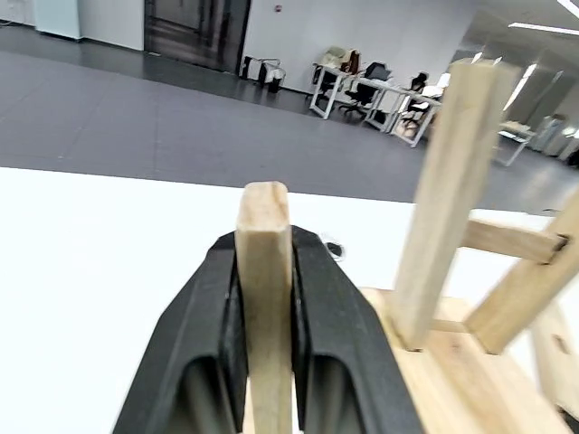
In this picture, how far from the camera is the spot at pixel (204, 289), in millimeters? about 63 mm
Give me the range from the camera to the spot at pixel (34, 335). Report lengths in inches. about 7.5 in
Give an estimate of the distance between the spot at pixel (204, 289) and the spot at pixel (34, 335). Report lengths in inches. about 8.3 in
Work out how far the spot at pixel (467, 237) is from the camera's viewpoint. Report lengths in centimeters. about 20.4 cm
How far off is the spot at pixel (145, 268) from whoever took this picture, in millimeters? about 264 mm
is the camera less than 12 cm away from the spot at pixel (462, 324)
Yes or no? no
